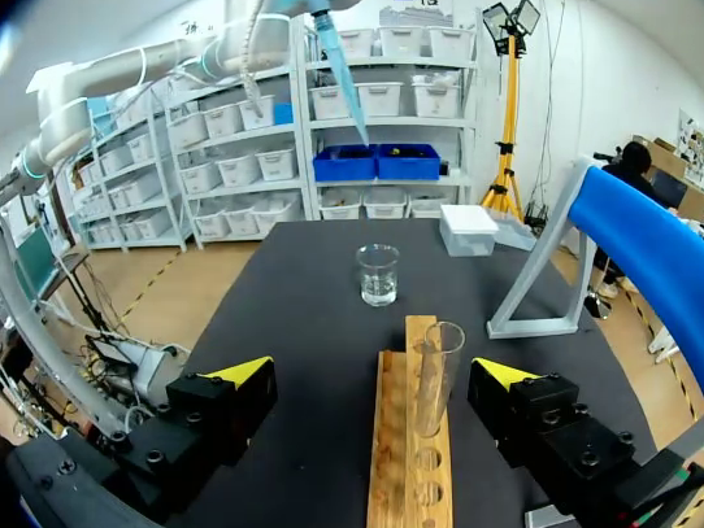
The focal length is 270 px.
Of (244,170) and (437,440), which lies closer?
(437,440)

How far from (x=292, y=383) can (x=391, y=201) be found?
192.6 centimetres

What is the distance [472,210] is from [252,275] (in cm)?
50.4

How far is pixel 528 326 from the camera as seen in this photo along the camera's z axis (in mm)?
348

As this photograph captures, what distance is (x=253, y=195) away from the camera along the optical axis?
226.6 centimetres

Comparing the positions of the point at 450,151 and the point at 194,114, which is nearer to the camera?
the point at 194,114

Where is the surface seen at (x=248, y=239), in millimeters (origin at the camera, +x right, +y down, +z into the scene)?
(-867, -206, 2181)

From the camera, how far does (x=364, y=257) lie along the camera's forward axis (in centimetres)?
42.8

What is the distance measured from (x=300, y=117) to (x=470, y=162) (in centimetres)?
132.3

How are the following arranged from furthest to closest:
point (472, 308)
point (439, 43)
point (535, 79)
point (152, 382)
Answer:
point (535, 79) > point (439, 43) > point (152, 382) > point (472, 308)

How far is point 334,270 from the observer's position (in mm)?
541

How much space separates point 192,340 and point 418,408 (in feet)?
5.351

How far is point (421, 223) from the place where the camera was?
68.2cm

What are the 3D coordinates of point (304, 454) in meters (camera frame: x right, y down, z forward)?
(-0.057, 0.211, 0.247)

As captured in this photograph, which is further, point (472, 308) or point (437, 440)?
point (472, 308)

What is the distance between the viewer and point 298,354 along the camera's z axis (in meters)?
0.373

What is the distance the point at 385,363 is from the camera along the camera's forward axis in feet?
1.086

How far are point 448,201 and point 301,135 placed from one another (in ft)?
4.069

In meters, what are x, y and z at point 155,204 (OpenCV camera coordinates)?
(-1.923, -0.573, 2.114)

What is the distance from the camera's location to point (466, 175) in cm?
179.3

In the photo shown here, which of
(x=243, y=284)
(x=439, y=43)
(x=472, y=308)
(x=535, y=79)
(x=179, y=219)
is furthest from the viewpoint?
(x=179, y=219)

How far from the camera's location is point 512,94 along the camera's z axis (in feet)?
4.110

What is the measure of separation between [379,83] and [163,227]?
254.3 cm
